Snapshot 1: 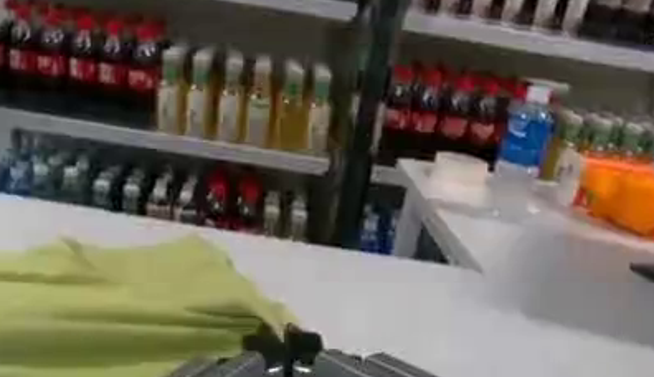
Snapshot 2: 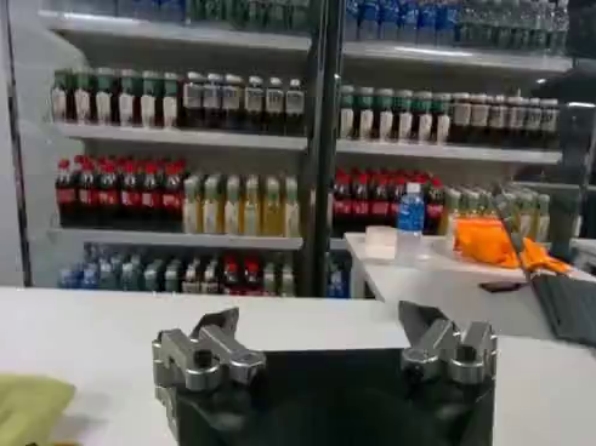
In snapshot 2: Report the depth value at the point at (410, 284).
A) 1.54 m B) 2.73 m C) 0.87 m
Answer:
C)
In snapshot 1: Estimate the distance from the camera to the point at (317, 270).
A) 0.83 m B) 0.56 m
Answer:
B)
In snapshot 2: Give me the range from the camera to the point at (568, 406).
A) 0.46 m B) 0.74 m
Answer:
A)
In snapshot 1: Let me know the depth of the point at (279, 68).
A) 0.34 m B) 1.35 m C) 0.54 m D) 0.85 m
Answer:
B)
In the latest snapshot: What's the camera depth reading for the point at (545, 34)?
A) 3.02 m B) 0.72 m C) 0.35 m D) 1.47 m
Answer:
D)
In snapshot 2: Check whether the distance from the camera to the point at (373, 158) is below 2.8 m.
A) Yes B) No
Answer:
A)
